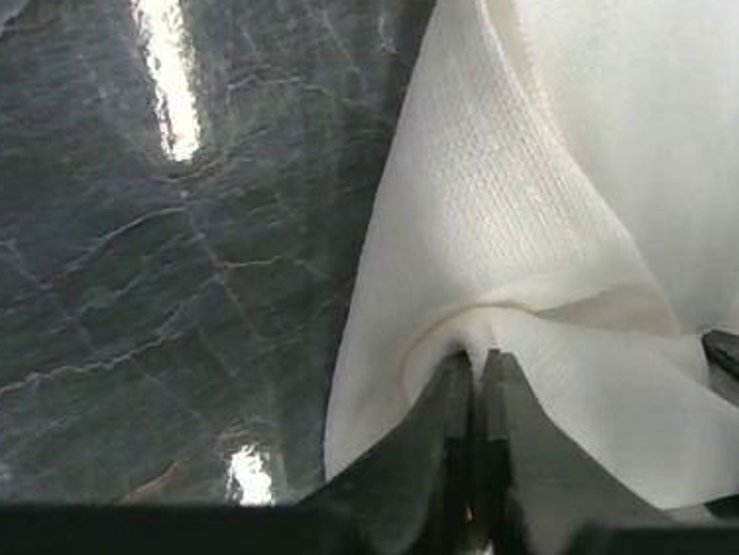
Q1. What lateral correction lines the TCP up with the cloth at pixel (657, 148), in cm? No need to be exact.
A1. right 4

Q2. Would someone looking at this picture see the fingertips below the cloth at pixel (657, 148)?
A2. yes

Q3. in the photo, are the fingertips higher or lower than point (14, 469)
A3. higher

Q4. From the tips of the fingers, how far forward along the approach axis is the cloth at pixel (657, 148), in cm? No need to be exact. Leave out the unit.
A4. 6

